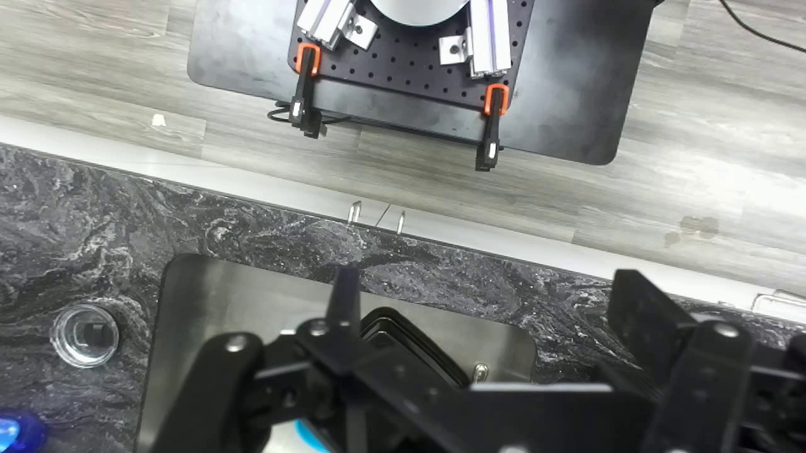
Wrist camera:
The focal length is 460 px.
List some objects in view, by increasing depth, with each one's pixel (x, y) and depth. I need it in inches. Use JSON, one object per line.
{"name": "metal bracket", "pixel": [486, 42], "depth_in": 23.0}
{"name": "black orange clamp", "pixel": [496, 105], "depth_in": 23.4}
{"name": "black perforated metal plate", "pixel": [405, 59], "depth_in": 24.1}
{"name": "black orange clamp", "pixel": [303, 116], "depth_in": 24.8}
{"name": "clear glass cup", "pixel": [83, 335], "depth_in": 25.8}
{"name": "metal sink", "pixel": [203, 298], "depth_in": 30.3}

